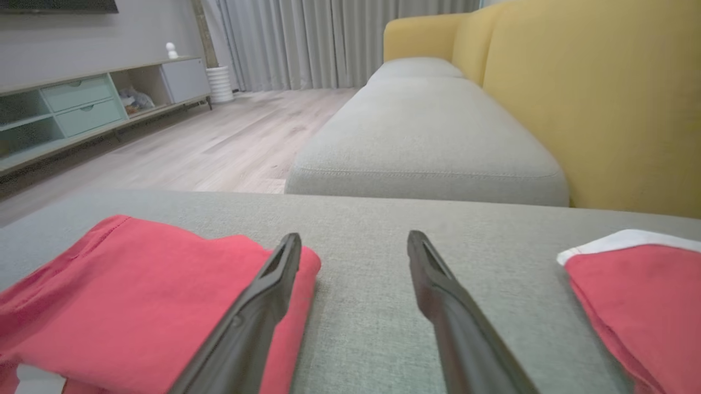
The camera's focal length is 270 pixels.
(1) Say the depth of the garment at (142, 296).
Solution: Measured from the camera, the garment at (142, 296) is 0.168 m away.
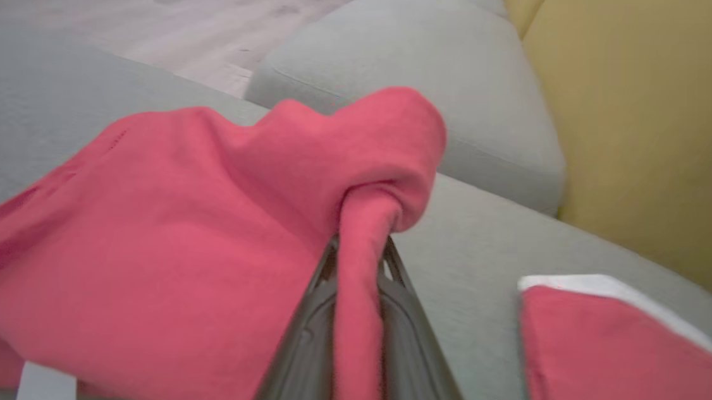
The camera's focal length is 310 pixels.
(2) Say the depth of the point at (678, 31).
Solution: Measured from the camera, the point at (678, 31) is 0.442 m away.
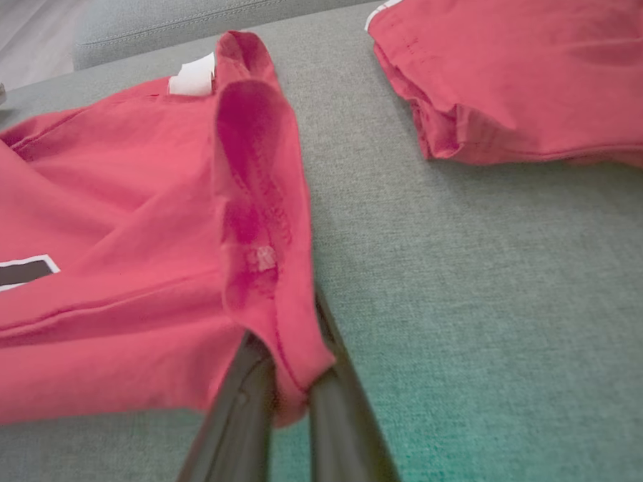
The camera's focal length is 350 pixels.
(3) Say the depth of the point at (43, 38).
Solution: Measured from the camera, the point at (43, 38) is 1.480 m away.
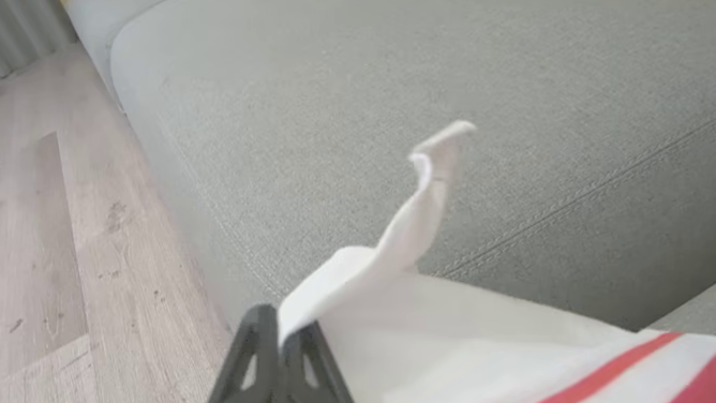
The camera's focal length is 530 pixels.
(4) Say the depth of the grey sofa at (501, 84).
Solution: Measured from the camera, the grey sofa at (501, 84) is 0.470 m away.
